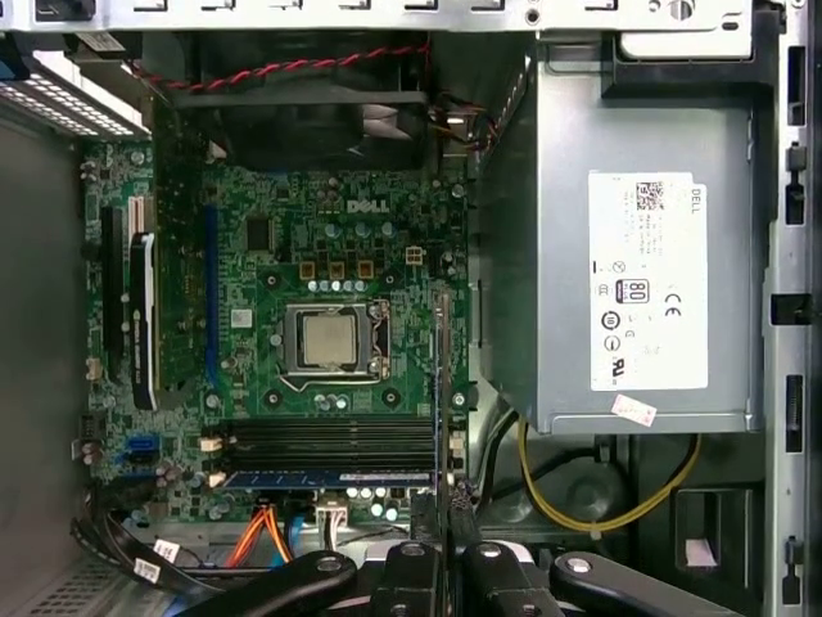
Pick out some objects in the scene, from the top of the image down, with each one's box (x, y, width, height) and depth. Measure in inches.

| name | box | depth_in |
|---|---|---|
| black cooling fan | [175, 32, 251, 139] | 7.1 |
| green expansion card | [81, 114, 389, 408] | 12.8 |
| green motherboard | [204, 166, 264, 252] | 12.8 |
| yellow cable | [518, 419, 183, 113] | 9.9 |
| orange wire | [226, 510, 40, 57] | 11.4 |

